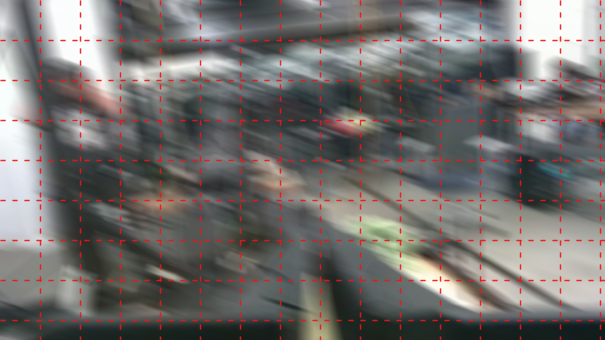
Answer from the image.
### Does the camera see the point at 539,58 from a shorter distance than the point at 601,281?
no

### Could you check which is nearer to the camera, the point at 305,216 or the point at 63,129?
the point at 63,129

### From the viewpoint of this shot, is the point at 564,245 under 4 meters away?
yes

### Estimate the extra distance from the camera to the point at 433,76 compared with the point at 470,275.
4.28 meters

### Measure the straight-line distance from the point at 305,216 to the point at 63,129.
1.81 meters

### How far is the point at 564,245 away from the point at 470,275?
2.52 meters

